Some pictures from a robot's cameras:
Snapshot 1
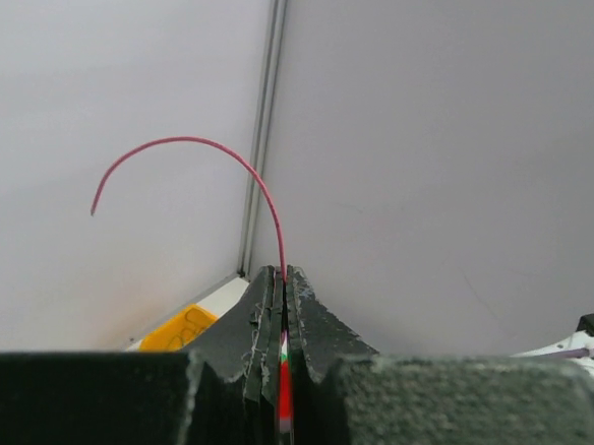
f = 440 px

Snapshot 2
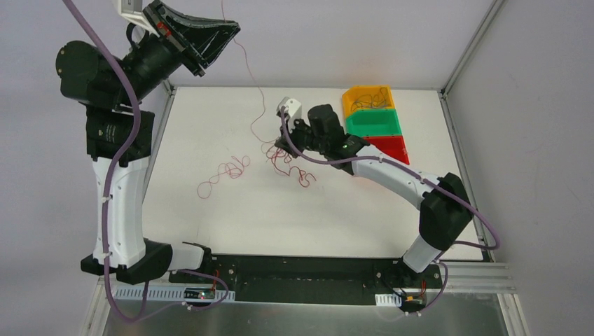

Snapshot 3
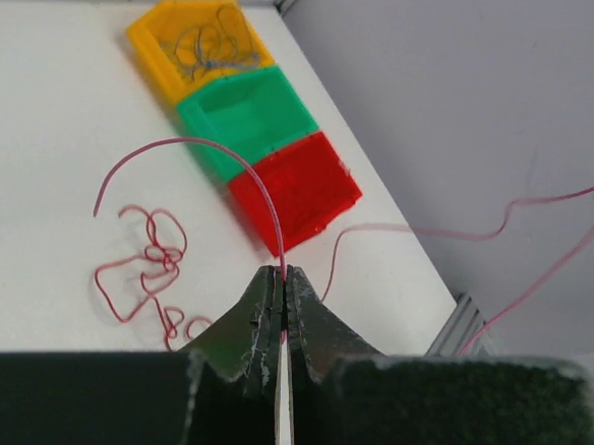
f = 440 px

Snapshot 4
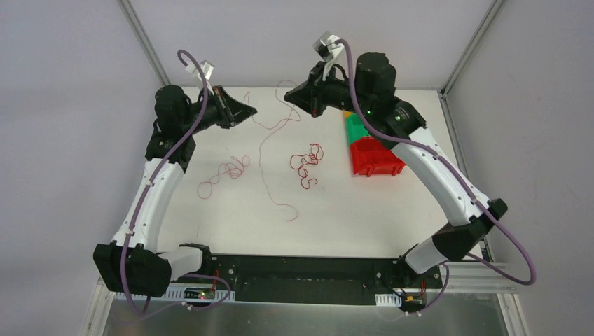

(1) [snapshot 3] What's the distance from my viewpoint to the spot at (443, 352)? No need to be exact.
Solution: 78 centimeters
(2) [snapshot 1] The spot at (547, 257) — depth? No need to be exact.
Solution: 80 centimeters
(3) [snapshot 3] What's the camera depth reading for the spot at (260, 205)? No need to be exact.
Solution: 58 centimeters
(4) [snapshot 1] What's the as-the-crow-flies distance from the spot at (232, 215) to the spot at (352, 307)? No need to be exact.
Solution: 36 centimeters
